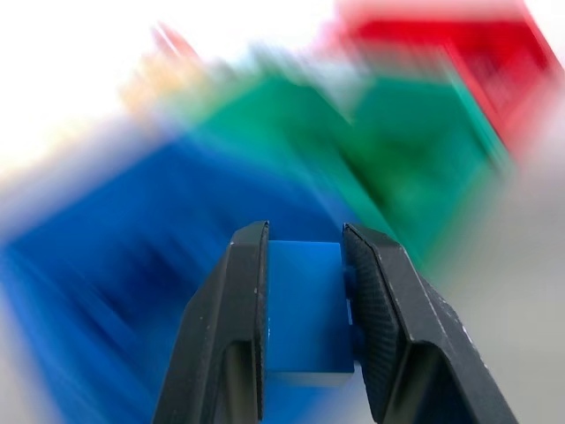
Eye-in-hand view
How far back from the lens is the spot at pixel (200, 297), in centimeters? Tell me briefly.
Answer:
The spot at pixel (200, 297) is at a depth of 6.6 centimeters.
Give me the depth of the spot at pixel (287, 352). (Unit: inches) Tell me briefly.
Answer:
The spot at pixel (287, 352) sits 3.0 inches from the camera.
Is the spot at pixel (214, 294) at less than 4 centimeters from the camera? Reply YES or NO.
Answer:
NO.
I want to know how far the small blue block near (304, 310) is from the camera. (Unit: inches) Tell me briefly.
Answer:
The small blue block near (304, 310) lies at roughly 3.2 inches from the camera.
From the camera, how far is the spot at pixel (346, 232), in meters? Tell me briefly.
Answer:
From where the picture was taken, the spot at pixel (346, 232) is about 0.094 meters away.
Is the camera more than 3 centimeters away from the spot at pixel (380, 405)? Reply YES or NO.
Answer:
YES.
